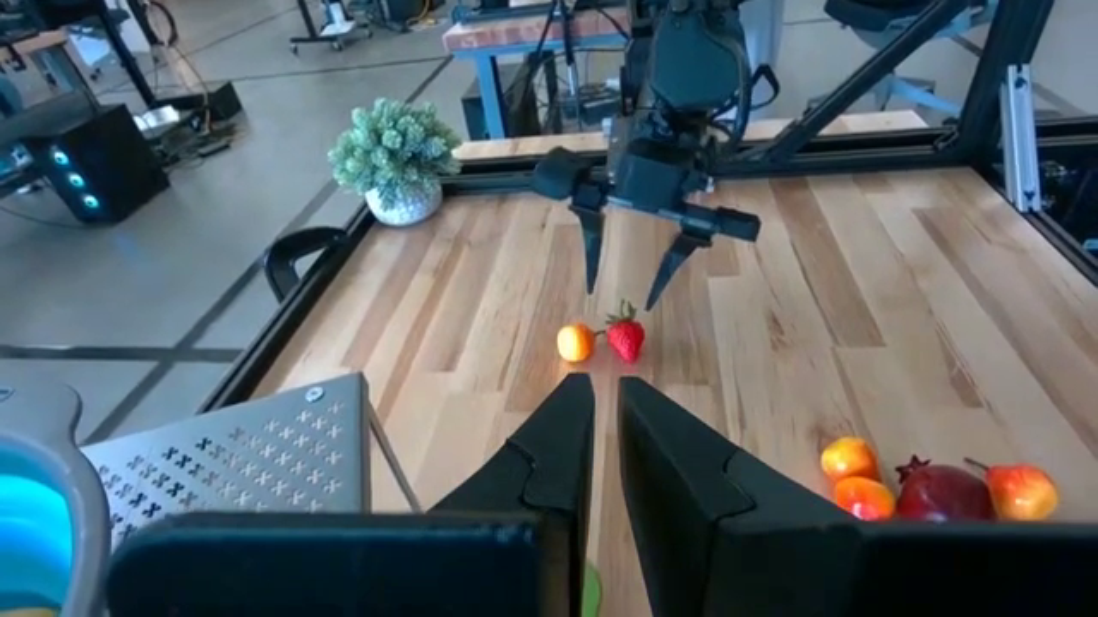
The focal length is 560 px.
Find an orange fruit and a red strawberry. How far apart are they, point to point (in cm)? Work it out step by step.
Orange fruit: pixel (848, 460), depth ~ 34.2 cm
Red strawberry: pixel (623, 326), depth ~ 46.2 cm
Difference across the image ~ 14.8 cm
Depth difference = 46.2 - 34.2 = 12.0 cm
Total distance = sqrt(difference across the image**2 + depth difference**2) = sqrt(14.8**2 + 12.0**2) = 19.1 cm
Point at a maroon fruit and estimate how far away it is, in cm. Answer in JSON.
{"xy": [944, 494], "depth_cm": 30.1}
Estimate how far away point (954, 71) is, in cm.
285.4
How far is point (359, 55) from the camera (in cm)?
523.7
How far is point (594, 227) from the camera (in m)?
0.46
